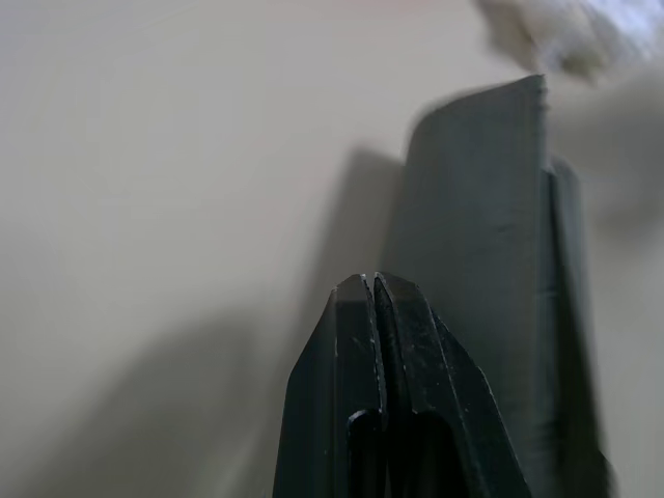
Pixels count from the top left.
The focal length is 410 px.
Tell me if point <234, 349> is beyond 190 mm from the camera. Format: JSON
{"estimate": false}
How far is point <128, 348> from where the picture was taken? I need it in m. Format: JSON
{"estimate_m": 0.112}
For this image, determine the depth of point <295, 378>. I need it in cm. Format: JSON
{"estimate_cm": 6.5}
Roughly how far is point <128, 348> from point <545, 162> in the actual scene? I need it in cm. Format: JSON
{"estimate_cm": 12.3}
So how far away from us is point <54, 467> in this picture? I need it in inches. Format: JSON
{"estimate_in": 3.8}
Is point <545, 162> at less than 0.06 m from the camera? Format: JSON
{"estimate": false}
